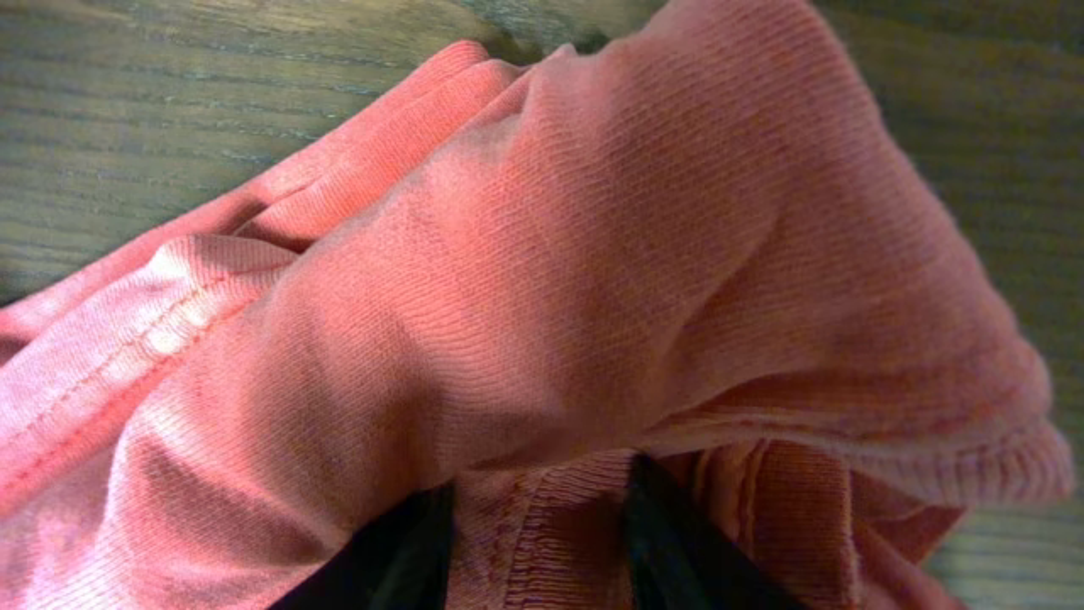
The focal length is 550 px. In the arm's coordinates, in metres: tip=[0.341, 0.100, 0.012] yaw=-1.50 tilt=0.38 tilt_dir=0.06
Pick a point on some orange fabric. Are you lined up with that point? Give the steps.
Orange fabric: pixel (612, 253)
Where the gripper would land: (535, 504)
Offset right in the image: about 0.009 m
Offset up in the image: about 0.042 m
Image right, in the arm's axes = (cos(yaw), sin(yaw)) = (cos(-1.50), sin(-1.50)) = (0.071, -0.997)
Image up, in the arm's axes = (-sin(yaw), cos(yaw)) = (0.997, 0.071)
Move = offset right * image right + offset up * image up = 0.009 * (0.071, -0.997) + 0.042 * (0.997, 0.071) = (0.043, -0.006) m
Target = tip + move = (0.341, 0.100) + (0.043, -0.006) = (0.384, 0.094) m
Distance to move = sqrt(0.043^2 + (-0.006)^2) = 0.043 m
Lined up (within 0.02 m)? 0.043 >= 0.02, so no
